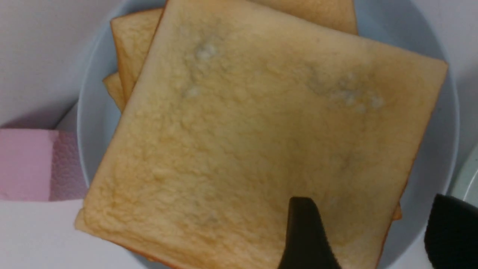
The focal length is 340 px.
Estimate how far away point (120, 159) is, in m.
0.143
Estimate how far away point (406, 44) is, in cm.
18.6
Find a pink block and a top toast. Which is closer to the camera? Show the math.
Pink block: pixel (26, 164), depth: about 17.5 cm
Top toast: pixel (254, 123), depth: about 14.0 cm
Compare the depths: 14.0 < 17.5
Closer to the camera: top toast
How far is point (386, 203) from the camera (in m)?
0.130
